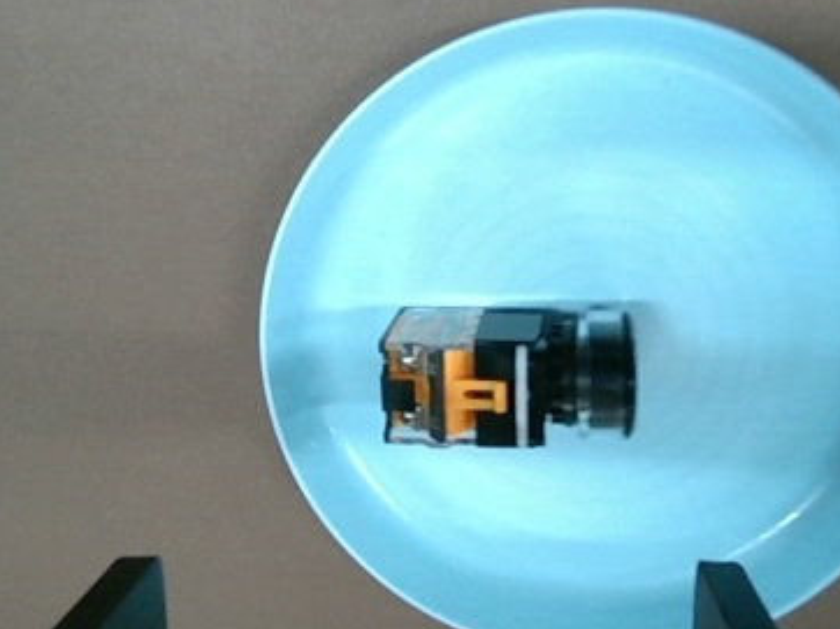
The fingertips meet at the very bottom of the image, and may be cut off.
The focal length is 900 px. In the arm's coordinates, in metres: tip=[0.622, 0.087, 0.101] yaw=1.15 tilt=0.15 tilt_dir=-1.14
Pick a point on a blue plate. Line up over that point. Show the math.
Blue plate: at (646, 161)
Spot straight below the gripper: (472, 452)
Error right in the picture ≈ 0.046 m
Error up in the picture ≈ 0.073 m
Picture right, in the arm's axes = (cos(yaw), sin(yaw)) = (cos(1.15), sin(1.15)) = (0.408, 0.913)
Picture up, in the arm's axes = (-sin(yaw), cos(yaw)) = (-0.913, 0.408)
Move = error right * picture right + error up * picture up = 0.046 * (0.408, 0.913) + 0.073 * (-0.913, 0.408) = (-0.048, 0.072) m
Target = tip + move = (0.622, 0.087) + (-0.048, 0.072) = (0.574, 0.159) m
Distance to move = sqrt((-0.048)^2 + 0.072^2) = 0.087 m
Already lined up (within 0.02 m)? 0.087 >= 0.02, so no
